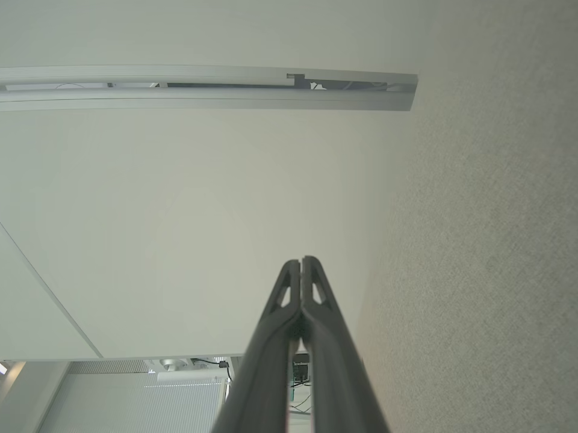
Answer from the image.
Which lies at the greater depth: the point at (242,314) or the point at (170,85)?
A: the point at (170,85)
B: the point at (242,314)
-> B
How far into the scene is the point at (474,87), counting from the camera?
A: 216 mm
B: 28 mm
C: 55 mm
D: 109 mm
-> A
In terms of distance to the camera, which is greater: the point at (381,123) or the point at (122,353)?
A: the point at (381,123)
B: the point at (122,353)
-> B
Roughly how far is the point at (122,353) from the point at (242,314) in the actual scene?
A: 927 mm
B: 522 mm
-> B
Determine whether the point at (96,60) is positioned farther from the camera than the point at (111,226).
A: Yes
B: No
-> B
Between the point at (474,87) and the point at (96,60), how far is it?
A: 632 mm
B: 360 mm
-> A
